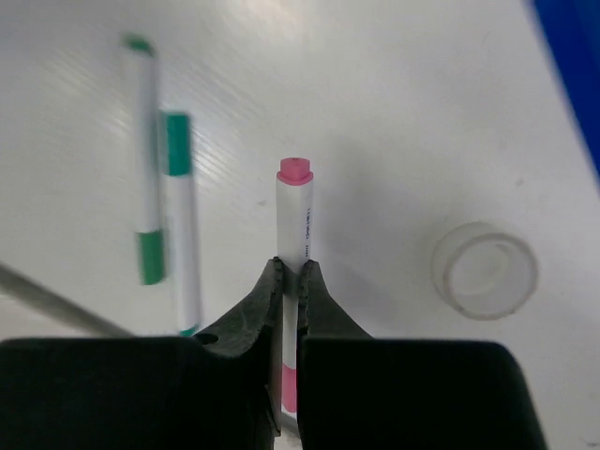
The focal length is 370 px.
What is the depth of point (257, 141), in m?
0.174
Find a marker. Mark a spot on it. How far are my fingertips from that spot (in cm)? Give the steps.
Where the fingertips would meet: at (294, 268), depth ≈ 14.9 cm
Marker: at (138, 55), depth ≈ 16.1 cm
Ahead = object depth - fingertip depth = 16.1 - 14.9 = 1.2 cm
Right of the fingertips ≈ -6.9 cm
Down from the fingertips ≈ -9.2 cm
Straight-line distance = sqrt(ahead^2 + right^2 + down^2) = sqrt(1.2^2 + (-6.9)^2 + (-9.2)^2) = 11.6 cm
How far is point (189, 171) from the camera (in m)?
0.177
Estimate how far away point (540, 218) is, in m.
0.191
